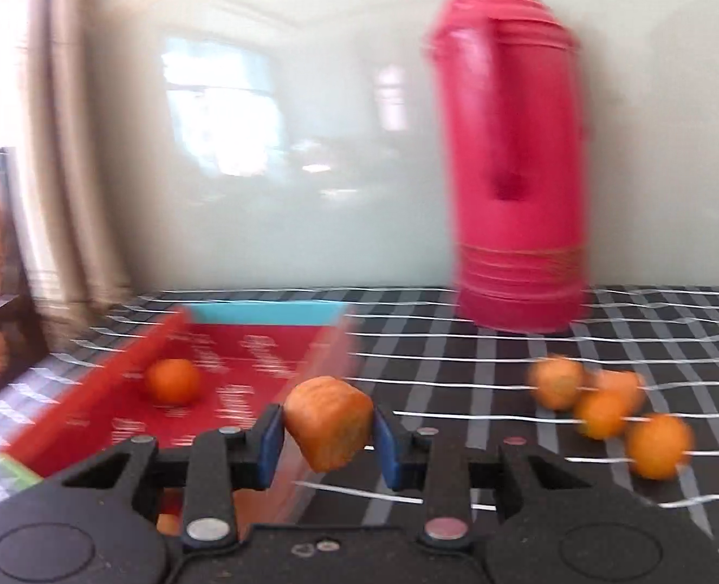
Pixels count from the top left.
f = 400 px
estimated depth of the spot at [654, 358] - 27.2 cm
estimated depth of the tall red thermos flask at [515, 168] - 29.9 cm
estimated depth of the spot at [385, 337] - 37.8 cm
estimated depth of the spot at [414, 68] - 43.1 cm
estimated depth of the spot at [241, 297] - 54.1 cm
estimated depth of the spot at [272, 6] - 44.6 cm
